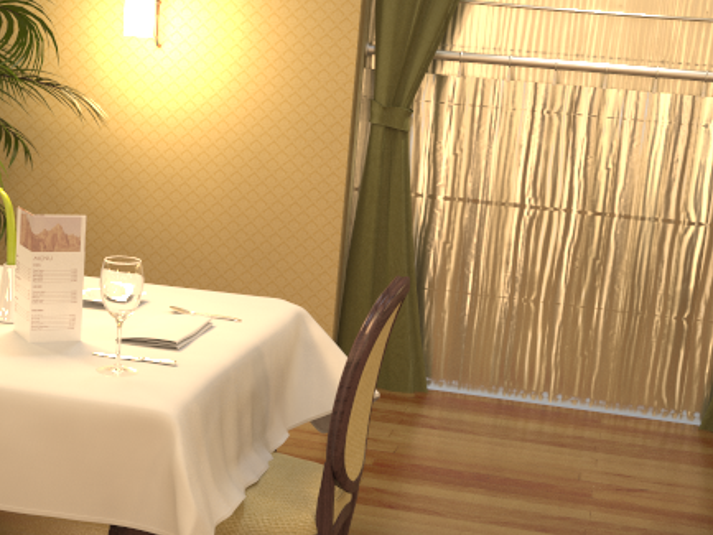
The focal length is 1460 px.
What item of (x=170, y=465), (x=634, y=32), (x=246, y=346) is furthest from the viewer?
(x=634, y=32)

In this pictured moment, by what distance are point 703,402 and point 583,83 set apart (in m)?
1.33

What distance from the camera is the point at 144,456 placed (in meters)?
2.70

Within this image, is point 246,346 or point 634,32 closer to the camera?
point 246,346

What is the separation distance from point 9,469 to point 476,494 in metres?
2.25

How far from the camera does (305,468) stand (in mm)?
3248

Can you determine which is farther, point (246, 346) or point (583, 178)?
point (583, 178)

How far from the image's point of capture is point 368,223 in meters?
5.80

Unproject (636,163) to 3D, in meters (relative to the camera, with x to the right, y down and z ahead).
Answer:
(1.07, -0.39, 5.72)

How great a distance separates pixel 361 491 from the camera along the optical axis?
15.2ft

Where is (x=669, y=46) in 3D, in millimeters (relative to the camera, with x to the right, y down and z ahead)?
(1175, -829, 5684)

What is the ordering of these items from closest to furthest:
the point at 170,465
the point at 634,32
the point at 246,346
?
1. the point at 170,465
2. the point at 246,346
3. the point at 634,32

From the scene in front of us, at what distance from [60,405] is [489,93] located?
11.2ft

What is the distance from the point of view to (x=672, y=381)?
582 centimetres

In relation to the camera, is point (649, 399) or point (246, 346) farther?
point (649, 399)

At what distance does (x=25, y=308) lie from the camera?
3086mm

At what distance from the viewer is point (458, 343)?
5.96 meters

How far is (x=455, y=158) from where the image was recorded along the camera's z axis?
5851mm

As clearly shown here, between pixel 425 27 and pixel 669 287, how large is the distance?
4.52ft

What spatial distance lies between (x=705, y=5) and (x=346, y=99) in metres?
1.38

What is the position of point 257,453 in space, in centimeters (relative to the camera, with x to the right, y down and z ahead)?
(-22, 42, 324)

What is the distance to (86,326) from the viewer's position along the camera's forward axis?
3.26m

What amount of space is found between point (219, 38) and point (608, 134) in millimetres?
1549
